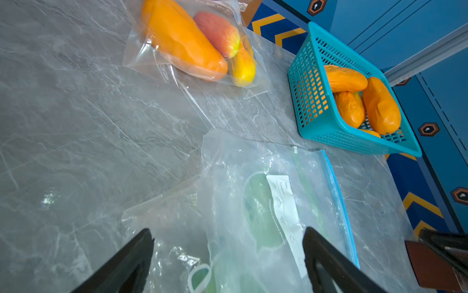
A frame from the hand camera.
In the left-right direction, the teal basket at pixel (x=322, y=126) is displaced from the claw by 18 cm to the right.
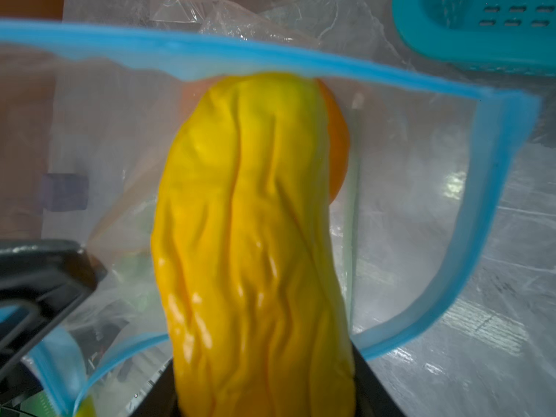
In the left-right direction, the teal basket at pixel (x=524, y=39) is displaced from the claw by 11 cm to the right.
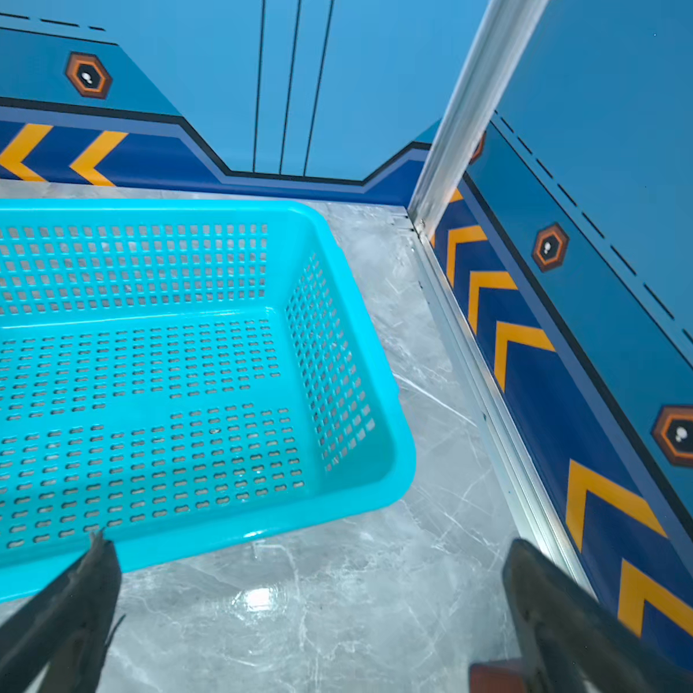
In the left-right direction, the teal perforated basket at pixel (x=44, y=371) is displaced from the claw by 23 cm to the left.
